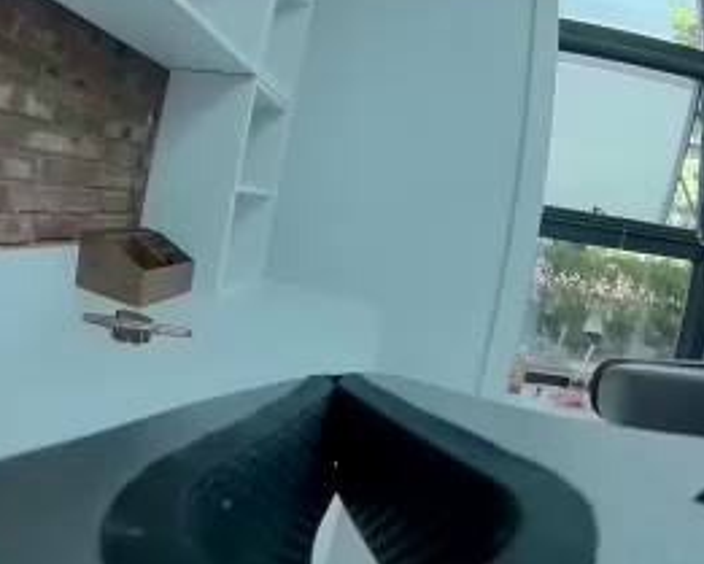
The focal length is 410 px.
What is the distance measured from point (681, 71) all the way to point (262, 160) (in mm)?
1953

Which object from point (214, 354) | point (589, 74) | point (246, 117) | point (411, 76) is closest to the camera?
point (214, 354)

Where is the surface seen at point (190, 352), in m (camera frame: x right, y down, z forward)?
(-0.244, 0.114, 0.609)

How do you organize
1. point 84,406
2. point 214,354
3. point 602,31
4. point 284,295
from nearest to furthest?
point 84,406
point 214,354
point 284,295
point 602,31

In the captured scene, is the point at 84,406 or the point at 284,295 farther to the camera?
the point at 284,295

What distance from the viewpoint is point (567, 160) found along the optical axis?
1.701 meters

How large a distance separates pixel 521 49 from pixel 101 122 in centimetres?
139.4

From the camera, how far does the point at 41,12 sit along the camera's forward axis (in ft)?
1.649

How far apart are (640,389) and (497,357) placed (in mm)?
1406

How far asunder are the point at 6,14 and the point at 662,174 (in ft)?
8.001

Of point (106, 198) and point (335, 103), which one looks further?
point (335, 103)

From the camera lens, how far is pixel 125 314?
1.901 feet

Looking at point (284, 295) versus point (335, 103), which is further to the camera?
point (335, 103)

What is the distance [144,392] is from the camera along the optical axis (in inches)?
18.56

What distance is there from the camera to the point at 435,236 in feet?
4.585

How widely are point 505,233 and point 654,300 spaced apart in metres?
1.035

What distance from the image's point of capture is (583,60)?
1574mm

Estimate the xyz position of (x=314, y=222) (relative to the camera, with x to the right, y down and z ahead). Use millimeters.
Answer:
(-130, -203, 1401)

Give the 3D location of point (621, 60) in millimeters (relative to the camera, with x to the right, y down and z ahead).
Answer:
(1270, -942, 1509)

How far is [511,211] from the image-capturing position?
1.376 m

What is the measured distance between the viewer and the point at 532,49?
1.266 metres

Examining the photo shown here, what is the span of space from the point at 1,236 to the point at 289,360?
56.8cm

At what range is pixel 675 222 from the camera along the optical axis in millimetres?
1722
